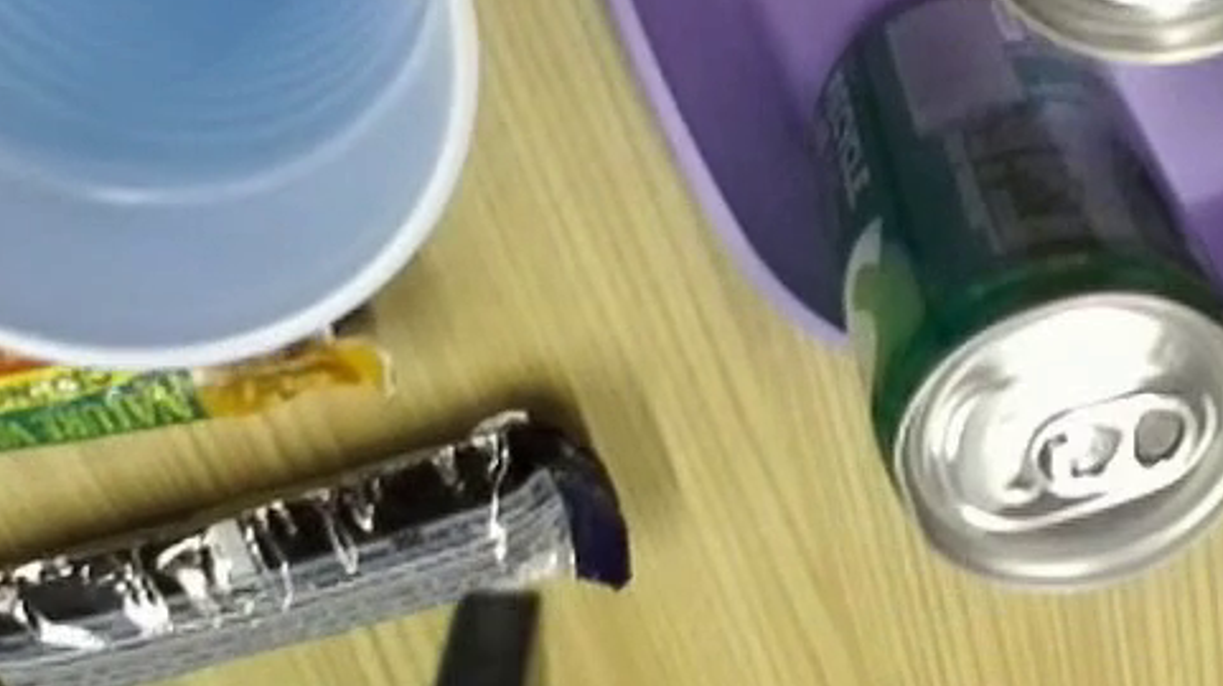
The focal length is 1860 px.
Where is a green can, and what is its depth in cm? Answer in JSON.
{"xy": [1041, 290], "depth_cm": 25.1}
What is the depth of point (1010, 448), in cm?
26.2
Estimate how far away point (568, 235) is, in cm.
36.7
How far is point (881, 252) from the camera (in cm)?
28.0
